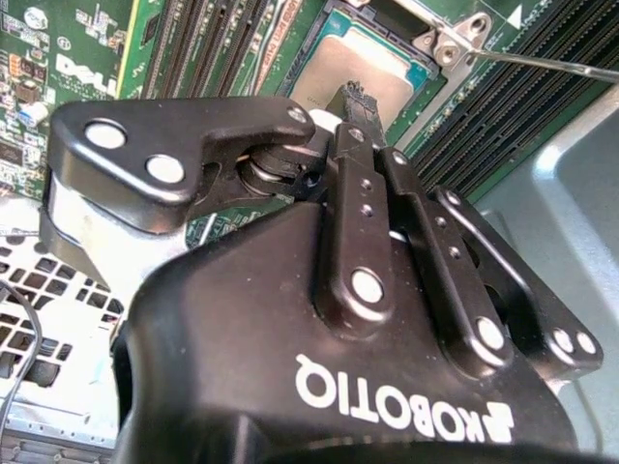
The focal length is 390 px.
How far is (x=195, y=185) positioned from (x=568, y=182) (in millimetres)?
163

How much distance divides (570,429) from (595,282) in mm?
88

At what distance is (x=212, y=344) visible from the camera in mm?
50

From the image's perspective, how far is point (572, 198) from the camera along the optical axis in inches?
6.24

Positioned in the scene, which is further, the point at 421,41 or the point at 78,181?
the point at 421,41

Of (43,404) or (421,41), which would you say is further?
(43,404)

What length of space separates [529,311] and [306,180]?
0.210 feet

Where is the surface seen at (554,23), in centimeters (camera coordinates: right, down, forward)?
(9.0, -7.6, 13.9)

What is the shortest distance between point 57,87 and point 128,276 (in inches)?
5.92

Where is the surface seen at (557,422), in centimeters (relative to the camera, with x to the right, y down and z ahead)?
(4.4, 3.4, 6.7)

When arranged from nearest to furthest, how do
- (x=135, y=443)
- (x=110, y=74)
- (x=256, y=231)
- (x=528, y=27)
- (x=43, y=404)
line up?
1. (x=135, y=443)
2. (x=256, y=231)
3. (x=528, y=27)
4. (x=110, y=74)
5. (x=43, y=404)

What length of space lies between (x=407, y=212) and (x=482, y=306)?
3.0cm

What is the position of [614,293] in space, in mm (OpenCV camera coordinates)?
(103, 21, 129)

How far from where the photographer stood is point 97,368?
0.23 m

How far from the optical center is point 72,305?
251 millimetres

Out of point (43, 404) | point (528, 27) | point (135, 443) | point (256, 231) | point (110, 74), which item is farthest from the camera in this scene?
point (43, 404)

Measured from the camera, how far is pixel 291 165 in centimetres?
10.4

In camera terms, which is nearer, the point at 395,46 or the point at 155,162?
the point at 155,162

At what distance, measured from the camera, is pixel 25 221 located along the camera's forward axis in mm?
249

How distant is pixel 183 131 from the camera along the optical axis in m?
0.08

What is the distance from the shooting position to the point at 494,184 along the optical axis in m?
0.19

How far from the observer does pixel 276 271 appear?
64 mm
